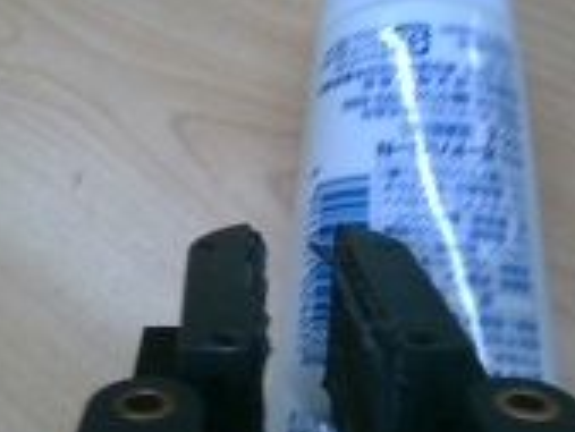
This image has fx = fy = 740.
Of the point at [369, 236] and the point at [76, 49], which is a longer way from the camera? The point at [76, 49], I'd say.
The point at [573, 198] — depth? Depth: 157 mm.
Depth estimate for the point at [314, 147], please. The depth is 138 mm.
Estimate the distance from the camera to the point at [413, 406]. Estimated at 73 mm.
How far away does the point at [226, 284] sit from the point where this was shot? The depth is 87 mm.
How much distance separates the camera from the point at [297, 147]? It's 168 mm away.
